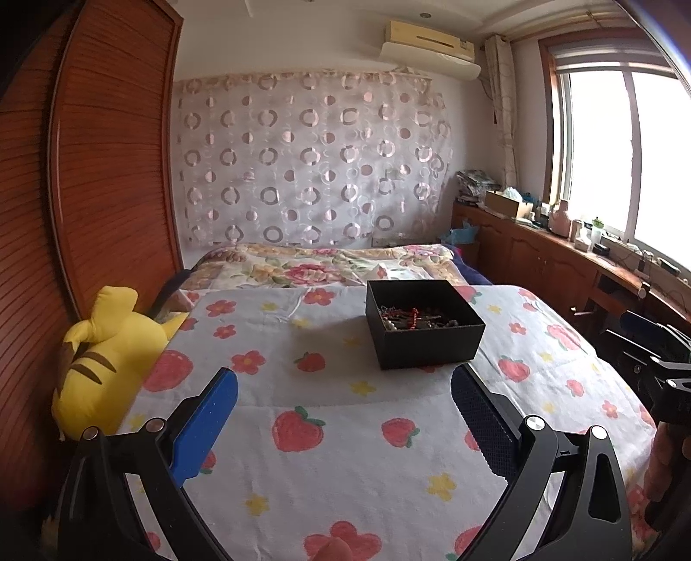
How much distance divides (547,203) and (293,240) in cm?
206.6

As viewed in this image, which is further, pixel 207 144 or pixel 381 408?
pixel 207 144

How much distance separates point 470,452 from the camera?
19.2 cm

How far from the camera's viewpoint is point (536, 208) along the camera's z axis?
151.3cm

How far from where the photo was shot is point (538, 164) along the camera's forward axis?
1.471 m

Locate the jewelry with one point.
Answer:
[410, 317]

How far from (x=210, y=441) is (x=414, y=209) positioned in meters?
2.271

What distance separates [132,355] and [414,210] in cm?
215.9

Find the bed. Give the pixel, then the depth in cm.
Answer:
(346,432), 22.2 cm

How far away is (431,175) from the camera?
6.546 feet

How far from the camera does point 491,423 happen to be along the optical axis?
70 millimetres

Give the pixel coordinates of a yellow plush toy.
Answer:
(104, 358)

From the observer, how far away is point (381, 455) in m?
0.199

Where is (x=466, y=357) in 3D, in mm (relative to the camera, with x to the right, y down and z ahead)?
(152, 80, 302)

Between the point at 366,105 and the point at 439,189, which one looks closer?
the point at 366,105

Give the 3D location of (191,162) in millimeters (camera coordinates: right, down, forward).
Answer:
(-1210, -1039, 1660)

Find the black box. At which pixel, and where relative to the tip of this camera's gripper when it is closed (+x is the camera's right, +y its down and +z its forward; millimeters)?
[426,332], offset (87, 7, 144)

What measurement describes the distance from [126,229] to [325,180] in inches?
60.71

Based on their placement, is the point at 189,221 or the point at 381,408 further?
the point at 189,221

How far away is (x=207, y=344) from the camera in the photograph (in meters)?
0.324

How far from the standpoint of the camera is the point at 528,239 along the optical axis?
1.351 m
